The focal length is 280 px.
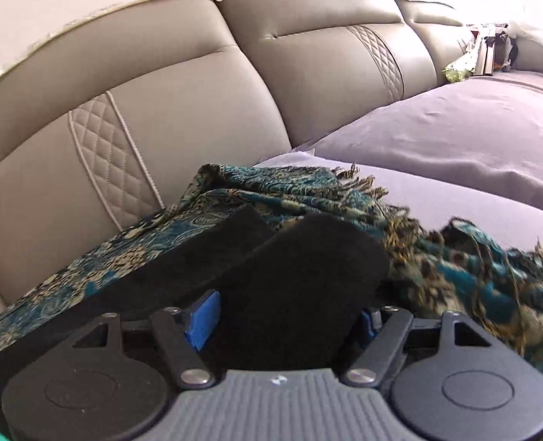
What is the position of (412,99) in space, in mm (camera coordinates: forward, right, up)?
(597, 345, 300)

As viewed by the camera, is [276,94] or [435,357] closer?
[435,357]

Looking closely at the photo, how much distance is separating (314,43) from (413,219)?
1.879 ft

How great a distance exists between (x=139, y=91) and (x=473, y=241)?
0.506m

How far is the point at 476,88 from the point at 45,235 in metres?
0.969

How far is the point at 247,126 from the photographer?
1.646 feet

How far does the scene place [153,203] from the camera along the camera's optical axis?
0.425 meters

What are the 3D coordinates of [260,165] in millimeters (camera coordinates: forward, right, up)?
(488, -19, 95)

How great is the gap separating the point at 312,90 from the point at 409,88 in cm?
33.1

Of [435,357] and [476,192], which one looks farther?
[476,192]

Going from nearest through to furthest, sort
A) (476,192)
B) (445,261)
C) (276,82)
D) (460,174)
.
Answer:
1. (445,261)
2. (476,192)
3. (460,174)
4. (276,82)

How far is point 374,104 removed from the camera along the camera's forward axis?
2.044 ft

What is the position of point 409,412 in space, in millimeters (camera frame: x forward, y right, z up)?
(41, 26, -37)

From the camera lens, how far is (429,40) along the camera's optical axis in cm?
74.8

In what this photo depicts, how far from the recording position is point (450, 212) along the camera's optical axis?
0.223 m

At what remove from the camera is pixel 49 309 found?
25.0 centimetres

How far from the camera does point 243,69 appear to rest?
51.3 cm

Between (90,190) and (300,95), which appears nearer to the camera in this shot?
(90,190)

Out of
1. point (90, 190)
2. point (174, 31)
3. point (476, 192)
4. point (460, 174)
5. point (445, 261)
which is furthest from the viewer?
point (174, 31)

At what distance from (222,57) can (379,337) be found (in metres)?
0.574

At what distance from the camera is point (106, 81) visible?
15.85 inches

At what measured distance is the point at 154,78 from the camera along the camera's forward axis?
0.436 m

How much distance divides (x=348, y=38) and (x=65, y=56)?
652 mm
